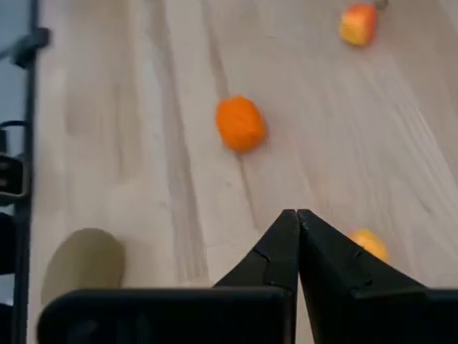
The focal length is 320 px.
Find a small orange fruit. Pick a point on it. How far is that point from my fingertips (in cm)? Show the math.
Where the fingertips would meet: pixel (294, 222), depth ≈ 10.9 cm
Small orange fruit: pixel (240, 125), depth ≈ 24.2 cm
Forward = object depth − fingertip depth = 24.2 − 10.9 = 13.3 cm
Right of the fingertips ≈ -2.7 cm
Down from the fingertips ≈ -5.1 cm
Total distance = √(forward² + right² + down²) = √(13.3² + (-2.7)² + (-5.1)²) = 14.5 cm
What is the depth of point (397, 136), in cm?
22.9
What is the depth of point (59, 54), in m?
0.386
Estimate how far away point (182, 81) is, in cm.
31.0
